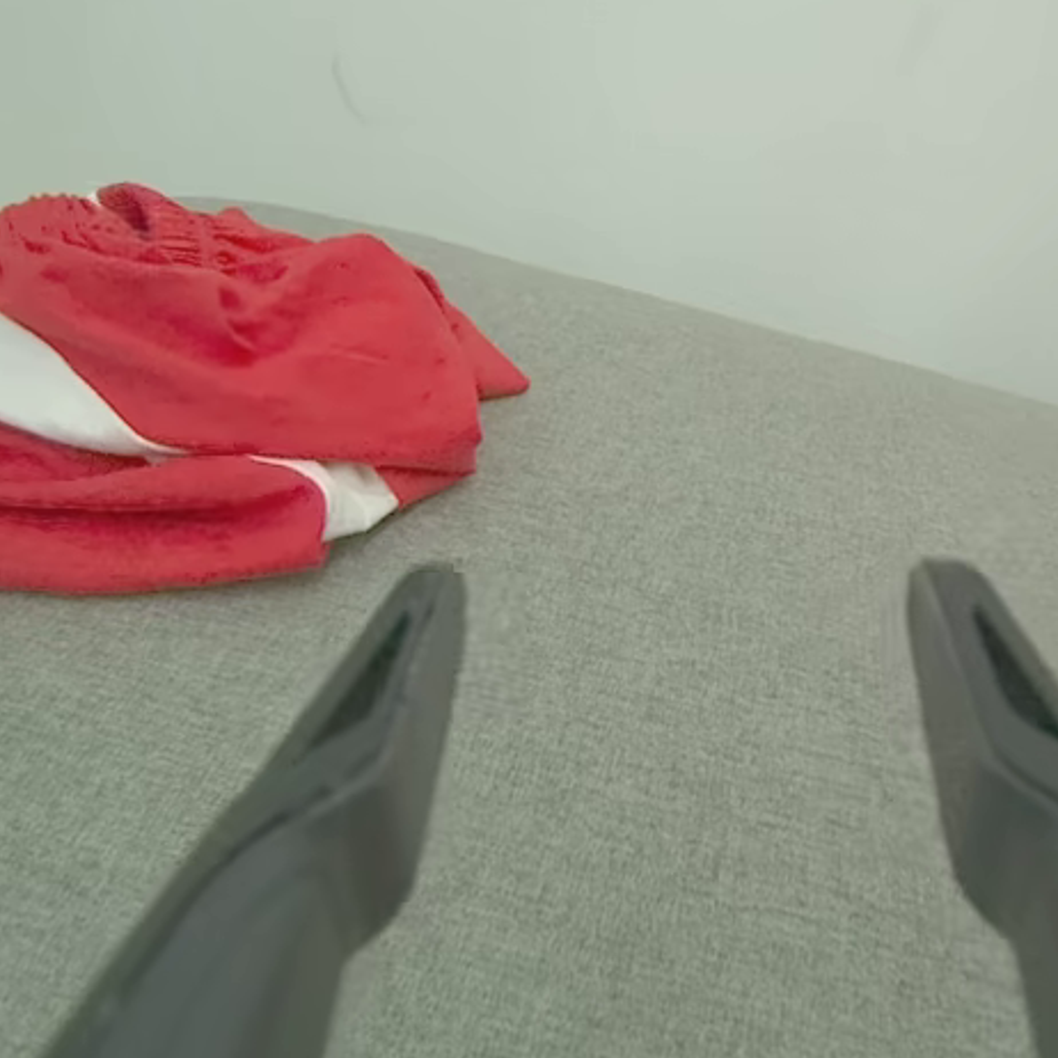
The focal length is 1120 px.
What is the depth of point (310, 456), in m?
0.260
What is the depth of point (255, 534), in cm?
24.8
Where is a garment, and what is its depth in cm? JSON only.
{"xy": [117, 395], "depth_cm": 24.9}
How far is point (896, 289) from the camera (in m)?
0.622
